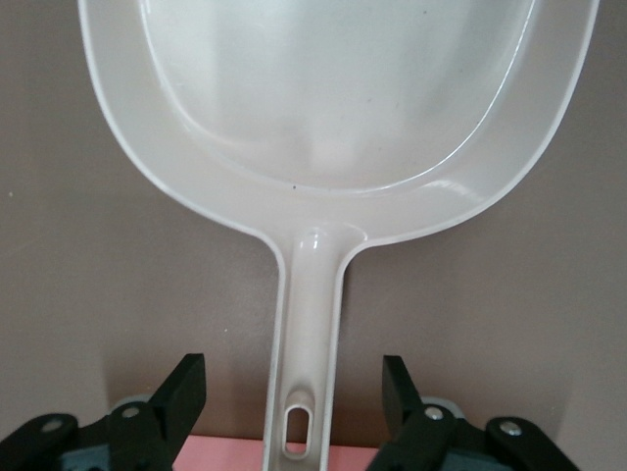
<question>Find the distance between the pan seen at [333, 89] and the camera. Measure in cm. A rough figure will do. Number only.</question>
<answer>21</answer>
<question>Find the distance between the spot at pixel [132, 381] and the camera. Measure in cm. A rough figure will do. Number only.</question>
<answer>27</answer>
<question>Find the distance between the bin seen at [224, 457] and the camera. Measure in cm. A rough figure will do. Number only.</question>
<answer>26</answer>
<question>Find the distance between the spot at pixel [326, 331] and the camera. Measure in cm. A rough figure will do. Number only.</question>
<answer>17</answer>
<question>Find the distance between the spot at pixel [268, 304] and the camera. Measure in cm. A rough figure will do. Number only.</question>
<answer>25</answer>
<question>Find the distance between the spot at pixel [154, 443] and the camera. Measure in cm. A rough figure will do. Number only.</question>
<answer>9</answer>
<question>Compare the depth of the spot at pixel [405, 115] and the spot at pixel [305, 353]; which is closer to the camera?</question>
<answer>spot at pixel [305, 353]</answer>
<question>Give the depth of the spot at pixel [421, 334] relative to the camera. Measure in cm. A rough figure will do. Number only.</question>
<answer>25</answer>
